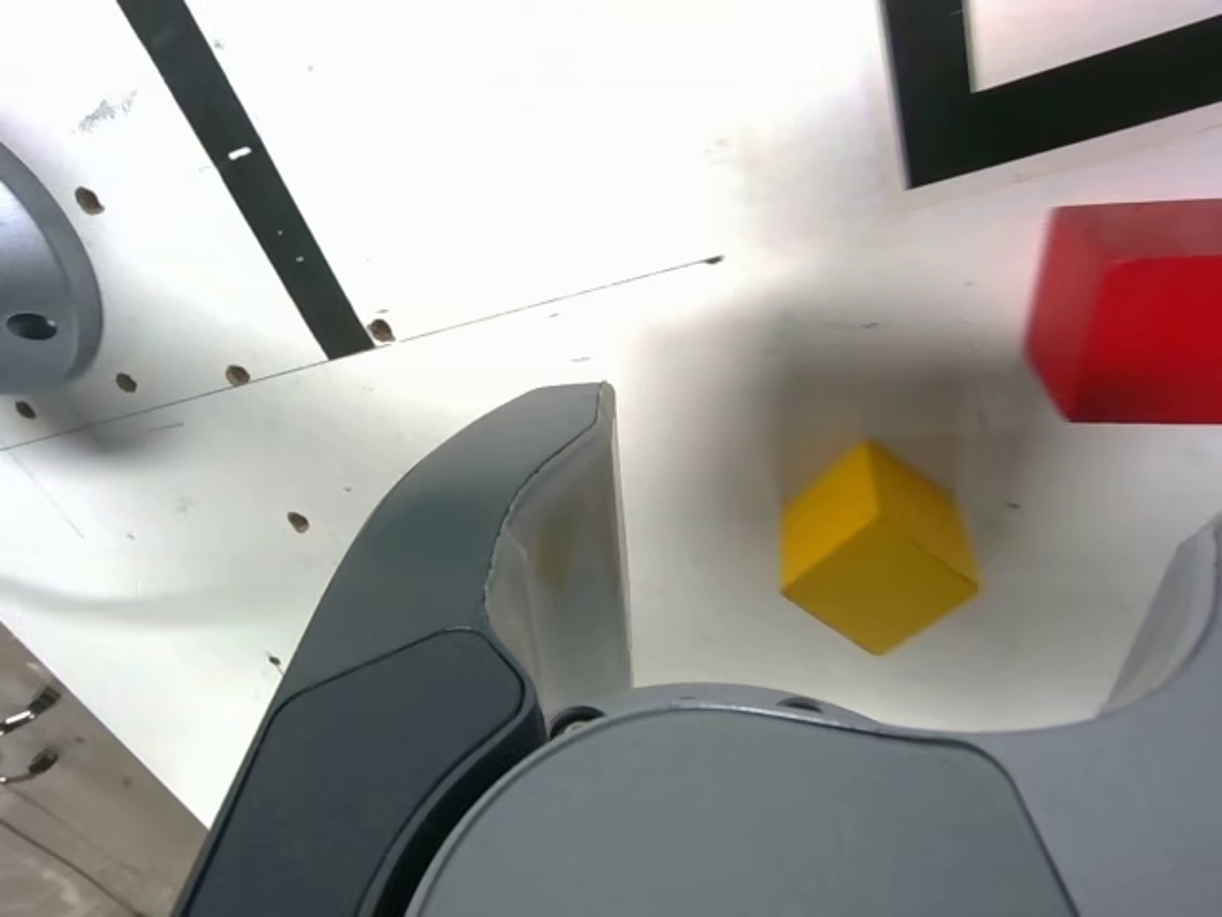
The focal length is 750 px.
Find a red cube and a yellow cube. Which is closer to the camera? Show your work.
Red cube: at (1135, 314), depth: about 15.8 cm
Yellow cube: at (877, 549), depth: about 20.5 cm
Compare the depths: 15.8 < 20.5
Closer: red cube
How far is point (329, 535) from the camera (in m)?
0.307
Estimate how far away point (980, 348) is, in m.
0.209
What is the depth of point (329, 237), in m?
0.231
